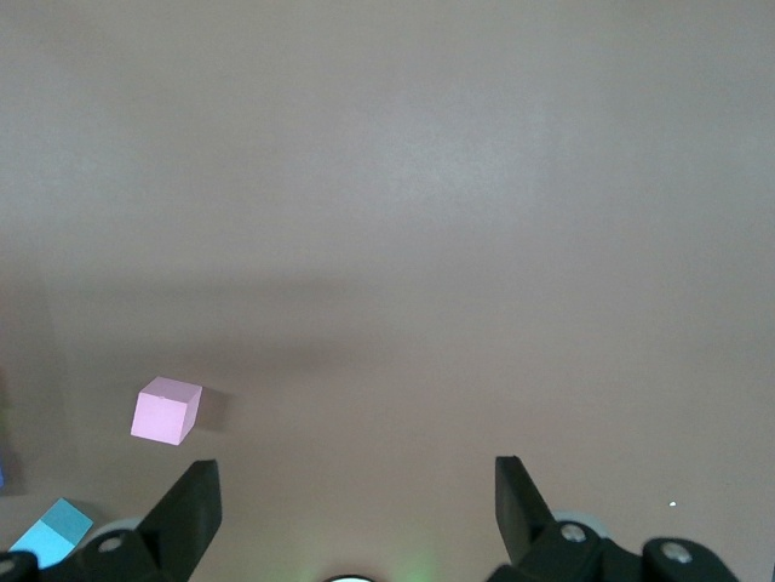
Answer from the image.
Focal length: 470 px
Does the pink block at (167,403) have a width larger than 1 inch? Write 1 for yes and 0 for no. 1
Regarding the picture, is the pink block at (167,403) down or up from the blue block at (57,532)? up
Identify the direction, left or right, in which the blue block at (57,532) must move to be horizontally centred in the picture. right
